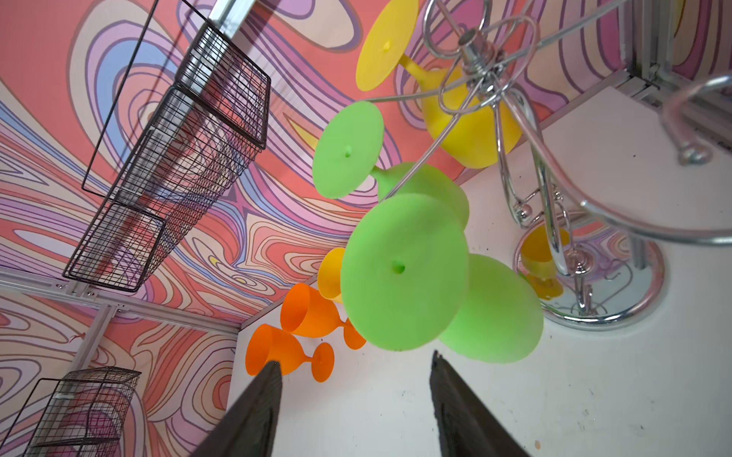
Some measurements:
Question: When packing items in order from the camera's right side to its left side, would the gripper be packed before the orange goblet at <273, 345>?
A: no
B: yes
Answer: B: yes

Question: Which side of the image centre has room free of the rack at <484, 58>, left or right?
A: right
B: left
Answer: B: left

